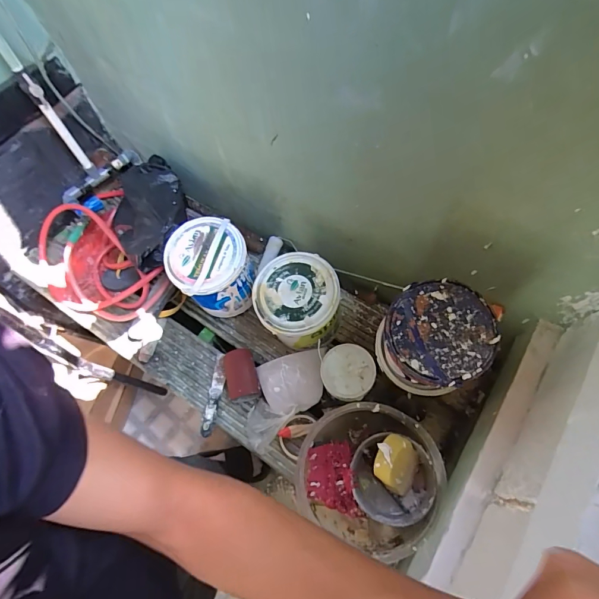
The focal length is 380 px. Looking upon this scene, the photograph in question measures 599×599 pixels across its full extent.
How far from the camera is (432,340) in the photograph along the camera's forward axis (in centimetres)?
53.7

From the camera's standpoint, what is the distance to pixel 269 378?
0.819m

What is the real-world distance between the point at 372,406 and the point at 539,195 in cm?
41.8

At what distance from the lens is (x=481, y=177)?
0.504 m

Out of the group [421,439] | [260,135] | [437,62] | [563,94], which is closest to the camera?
[563,94]

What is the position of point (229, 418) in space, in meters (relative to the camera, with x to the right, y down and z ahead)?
(-0.163, 0.274, 0.871)

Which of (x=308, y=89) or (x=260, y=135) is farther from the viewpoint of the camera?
(x=260, y=135)

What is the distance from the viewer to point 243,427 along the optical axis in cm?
85.9

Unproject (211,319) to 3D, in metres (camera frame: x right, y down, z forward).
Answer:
(-0.226, 0.051, 0.971)

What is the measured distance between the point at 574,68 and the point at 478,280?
1.240 ft

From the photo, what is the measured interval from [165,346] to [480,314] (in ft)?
2.403

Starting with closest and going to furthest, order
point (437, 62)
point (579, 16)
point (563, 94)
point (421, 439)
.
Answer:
point (579, 16) < point (563, 94) < point (437, 62) < point (421, 439)

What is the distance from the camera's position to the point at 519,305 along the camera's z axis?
653mm

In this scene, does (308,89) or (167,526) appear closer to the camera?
(167,526)

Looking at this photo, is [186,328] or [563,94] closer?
[563,94]

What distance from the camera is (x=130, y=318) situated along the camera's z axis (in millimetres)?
944

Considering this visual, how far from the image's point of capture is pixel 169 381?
0.912m

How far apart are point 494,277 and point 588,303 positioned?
5.38 inches

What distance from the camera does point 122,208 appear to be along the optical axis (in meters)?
0.957

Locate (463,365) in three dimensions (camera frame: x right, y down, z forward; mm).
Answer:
(227, 91, 520)

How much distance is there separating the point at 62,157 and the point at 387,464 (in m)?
1.049

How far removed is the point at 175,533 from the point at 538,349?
605mm

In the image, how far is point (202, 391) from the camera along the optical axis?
35.70 inches
